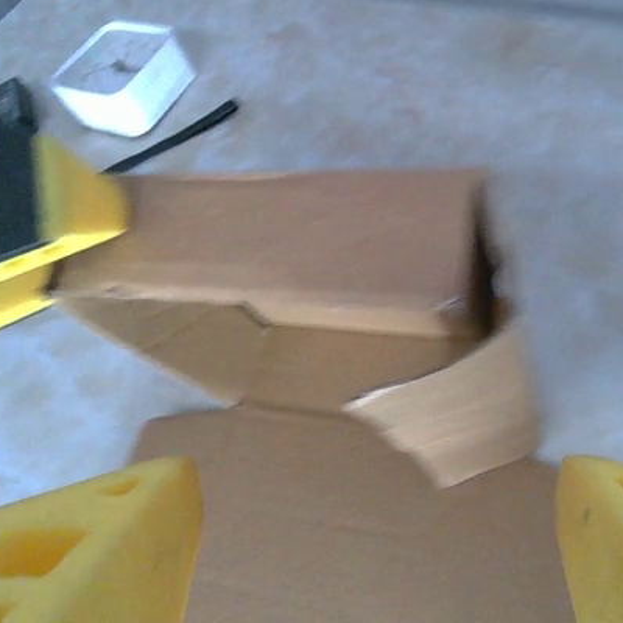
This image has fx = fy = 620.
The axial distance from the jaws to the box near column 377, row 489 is 14.9 centimeters.
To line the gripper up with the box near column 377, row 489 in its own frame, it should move 0.1 centimeters right and 15.8 centimeters down.
